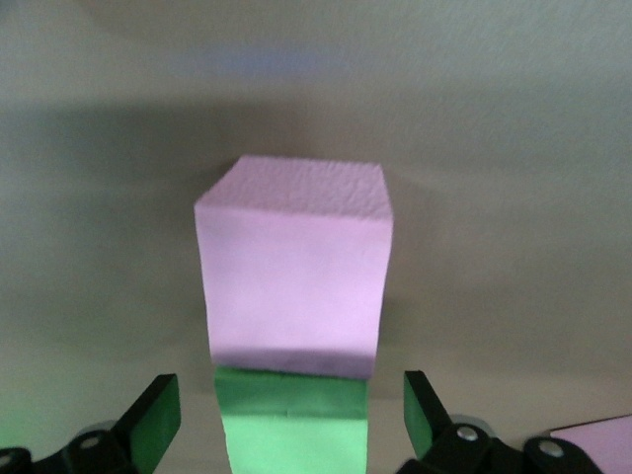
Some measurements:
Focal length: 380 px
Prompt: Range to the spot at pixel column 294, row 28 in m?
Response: 0.145 m

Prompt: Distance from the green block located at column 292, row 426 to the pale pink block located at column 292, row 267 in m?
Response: 0.067 m

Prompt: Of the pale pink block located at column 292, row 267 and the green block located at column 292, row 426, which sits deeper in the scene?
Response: The green block

